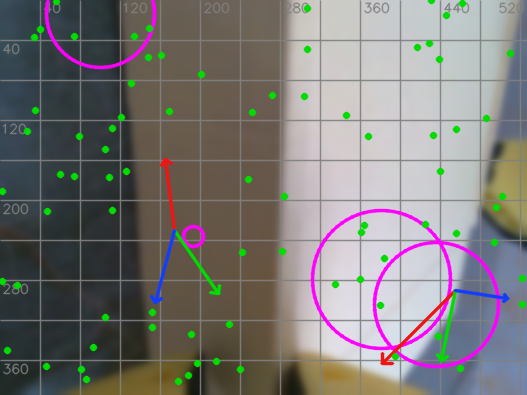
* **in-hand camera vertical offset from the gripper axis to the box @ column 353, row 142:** 4 cm up.
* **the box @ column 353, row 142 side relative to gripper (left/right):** Right.
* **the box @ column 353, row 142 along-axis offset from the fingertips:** 2 cm.
